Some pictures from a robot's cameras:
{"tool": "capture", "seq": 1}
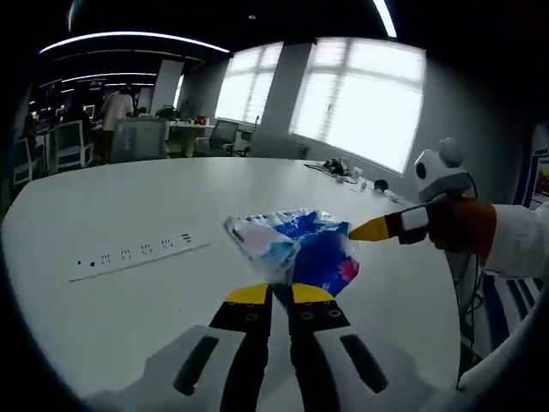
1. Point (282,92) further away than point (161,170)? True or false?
True.
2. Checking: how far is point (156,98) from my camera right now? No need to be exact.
358cm.
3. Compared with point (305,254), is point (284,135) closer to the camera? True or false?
False.
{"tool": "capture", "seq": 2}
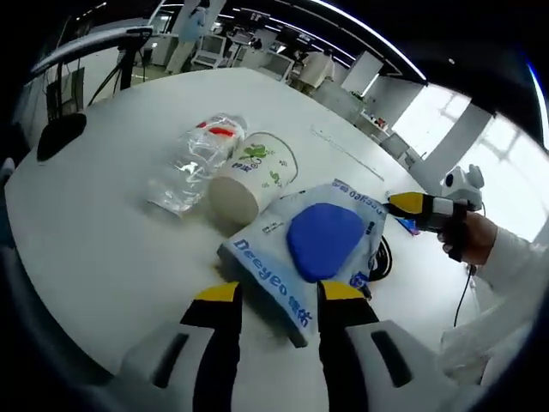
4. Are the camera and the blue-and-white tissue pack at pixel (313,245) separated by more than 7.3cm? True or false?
True.
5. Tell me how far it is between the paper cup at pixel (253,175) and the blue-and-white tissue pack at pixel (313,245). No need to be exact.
9cm.
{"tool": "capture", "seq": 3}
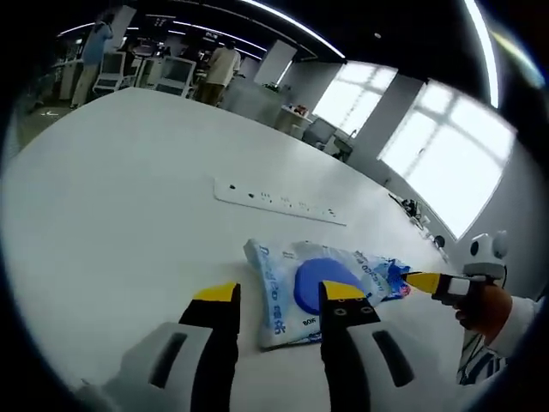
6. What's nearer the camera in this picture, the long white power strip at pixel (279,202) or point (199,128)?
The long white power strip at pixel (279,202).
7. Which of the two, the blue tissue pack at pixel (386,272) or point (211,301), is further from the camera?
The blue tissue pack at pixel (386,272).
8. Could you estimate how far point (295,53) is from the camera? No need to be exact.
447cm.
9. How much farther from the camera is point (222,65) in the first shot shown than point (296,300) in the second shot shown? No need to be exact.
331cm.
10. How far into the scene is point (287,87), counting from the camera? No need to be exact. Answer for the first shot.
243cm.
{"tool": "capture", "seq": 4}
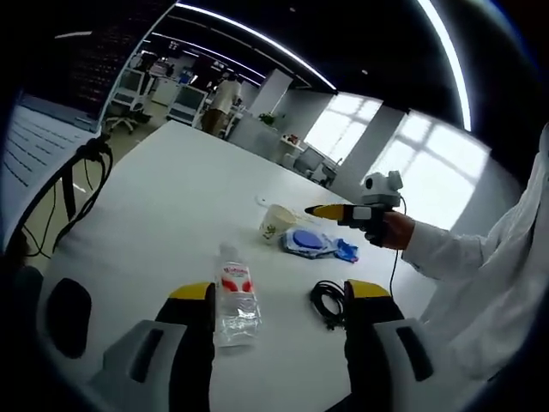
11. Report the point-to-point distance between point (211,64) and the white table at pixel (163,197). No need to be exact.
326cm.
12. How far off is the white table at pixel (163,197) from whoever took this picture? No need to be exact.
34cm.
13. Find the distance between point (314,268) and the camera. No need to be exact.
45cm.
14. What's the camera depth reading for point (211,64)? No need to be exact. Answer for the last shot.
229cm.
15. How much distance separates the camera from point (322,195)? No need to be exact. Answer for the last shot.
120cm.
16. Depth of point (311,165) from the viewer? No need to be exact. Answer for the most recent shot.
325cm.
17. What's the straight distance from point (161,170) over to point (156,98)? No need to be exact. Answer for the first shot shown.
518cm.
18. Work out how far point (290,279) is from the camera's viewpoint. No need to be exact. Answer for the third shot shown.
18cm.
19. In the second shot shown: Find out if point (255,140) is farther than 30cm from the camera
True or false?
False.
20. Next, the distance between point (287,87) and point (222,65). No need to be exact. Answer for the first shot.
253cm.
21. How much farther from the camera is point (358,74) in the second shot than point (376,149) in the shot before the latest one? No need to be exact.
170cm.
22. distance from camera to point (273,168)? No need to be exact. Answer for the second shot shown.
17cm.
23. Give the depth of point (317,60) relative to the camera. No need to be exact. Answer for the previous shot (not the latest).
418cm.
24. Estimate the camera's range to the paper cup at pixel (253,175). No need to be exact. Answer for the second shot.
15cm.
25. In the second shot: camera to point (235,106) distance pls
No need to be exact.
36cm.
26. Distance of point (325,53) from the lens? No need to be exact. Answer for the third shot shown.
351cm.
